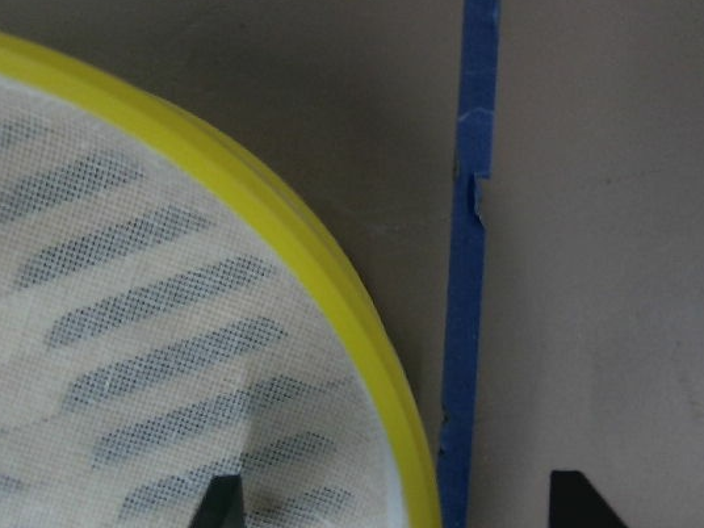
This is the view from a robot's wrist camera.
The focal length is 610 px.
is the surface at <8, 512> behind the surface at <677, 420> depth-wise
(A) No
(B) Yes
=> A
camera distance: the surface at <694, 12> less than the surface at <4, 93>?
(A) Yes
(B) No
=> B
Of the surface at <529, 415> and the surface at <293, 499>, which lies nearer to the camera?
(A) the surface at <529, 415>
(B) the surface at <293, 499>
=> B
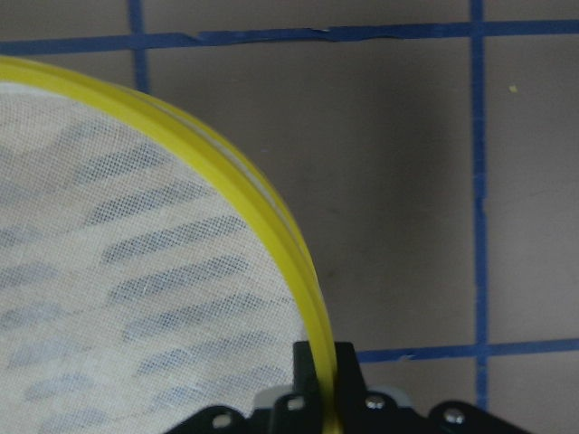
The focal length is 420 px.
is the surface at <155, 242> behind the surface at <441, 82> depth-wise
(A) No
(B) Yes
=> A
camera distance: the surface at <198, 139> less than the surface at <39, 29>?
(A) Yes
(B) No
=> A
